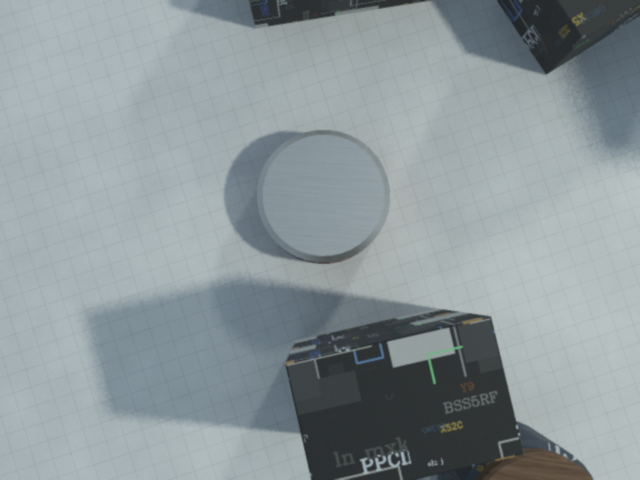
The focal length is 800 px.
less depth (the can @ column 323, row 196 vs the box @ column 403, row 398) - the box
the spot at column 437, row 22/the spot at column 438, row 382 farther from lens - the spot at column 437, row 22
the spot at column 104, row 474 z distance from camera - 53 cm
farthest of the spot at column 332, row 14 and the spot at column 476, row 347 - the spot at column 332, row 14
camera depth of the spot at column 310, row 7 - 53 cm
